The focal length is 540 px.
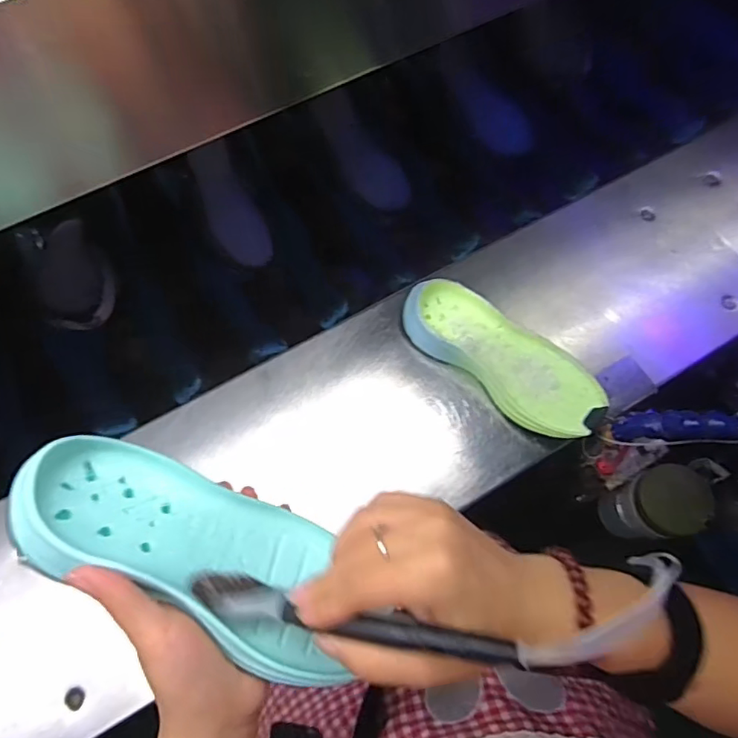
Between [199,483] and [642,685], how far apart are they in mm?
267

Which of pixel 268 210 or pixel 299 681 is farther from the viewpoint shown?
pixel 268 210

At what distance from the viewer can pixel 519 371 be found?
1.879ft

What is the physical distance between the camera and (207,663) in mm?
273

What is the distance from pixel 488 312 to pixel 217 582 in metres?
0.394

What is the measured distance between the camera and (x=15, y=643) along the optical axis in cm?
50.3

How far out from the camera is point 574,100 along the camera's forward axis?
29.37 inches

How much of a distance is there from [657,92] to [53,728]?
1.099m

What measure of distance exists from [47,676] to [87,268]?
399 millimetres

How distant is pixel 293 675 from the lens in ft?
0.953

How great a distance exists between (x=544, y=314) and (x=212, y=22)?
459 millimetres

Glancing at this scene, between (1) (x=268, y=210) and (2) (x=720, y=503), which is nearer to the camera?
(1) (x=268, y=210)

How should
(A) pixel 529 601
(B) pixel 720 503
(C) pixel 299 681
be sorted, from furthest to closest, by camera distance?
(B) pixel 720 503
(C) pixel 299 681
(A) pixel 529 601

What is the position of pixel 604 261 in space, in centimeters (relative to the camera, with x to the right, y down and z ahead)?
(28.4, -13.0, 65.8)

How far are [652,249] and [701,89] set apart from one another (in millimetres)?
399

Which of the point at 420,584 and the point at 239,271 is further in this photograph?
the point at 239,271

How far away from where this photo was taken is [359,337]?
0.602m

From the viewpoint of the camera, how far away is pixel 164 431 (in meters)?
0.549

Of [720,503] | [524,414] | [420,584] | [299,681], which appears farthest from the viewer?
[720,503]

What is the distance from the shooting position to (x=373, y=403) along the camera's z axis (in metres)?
0.575

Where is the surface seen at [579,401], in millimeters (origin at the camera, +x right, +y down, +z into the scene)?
(214, 33, 552)

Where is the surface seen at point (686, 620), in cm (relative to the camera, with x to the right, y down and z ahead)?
(16.6, 13.2, 28.6)

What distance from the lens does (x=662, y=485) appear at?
0.572 m
